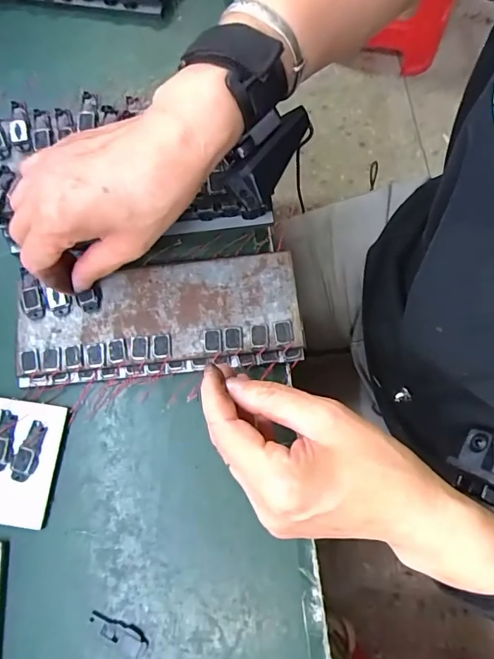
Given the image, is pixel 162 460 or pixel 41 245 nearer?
pixel 41 245

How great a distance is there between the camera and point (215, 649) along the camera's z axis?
27.0 centimetres

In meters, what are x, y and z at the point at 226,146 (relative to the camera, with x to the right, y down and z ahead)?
(-0.011, -0.102, 0.243)

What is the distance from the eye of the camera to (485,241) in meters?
0.219

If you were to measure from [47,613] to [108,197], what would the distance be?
0.867 feet

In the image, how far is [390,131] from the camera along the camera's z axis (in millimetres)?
1128

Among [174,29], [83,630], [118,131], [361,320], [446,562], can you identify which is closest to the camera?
[446,562]

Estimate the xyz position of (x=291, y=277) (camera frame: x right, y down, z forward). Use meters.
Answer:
(0.032, -0.037, 0.312)

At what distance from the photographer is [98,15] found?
1.254 ft

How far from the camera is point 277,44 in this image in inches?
8.91

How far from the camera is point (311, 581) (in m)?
0.281

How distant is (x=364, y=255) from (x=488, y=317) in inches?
9.51

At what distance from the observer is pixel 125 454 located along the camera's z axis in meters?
0.303

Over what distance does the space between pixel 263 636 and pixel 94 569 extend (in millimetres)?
117

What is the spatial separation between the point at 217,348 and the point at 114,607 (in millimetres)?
180

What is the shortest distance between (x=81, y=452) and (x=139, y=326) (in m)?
0.096

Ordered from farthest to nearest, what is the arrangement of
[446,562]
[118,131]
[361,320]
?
[361,320] > [118,131] > [446,562]

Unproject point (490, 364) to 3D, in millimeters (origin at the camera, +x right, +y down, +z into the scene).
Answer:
(122, 17, 218)

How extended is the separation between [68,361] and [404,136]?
1111 millimetres

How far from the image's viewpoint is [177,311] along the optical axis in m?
0.312

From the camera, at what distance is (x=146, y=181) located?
0.237 meters

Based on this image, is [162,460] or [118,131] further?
[162,460]

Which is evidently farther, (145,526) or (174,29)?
(174,29)
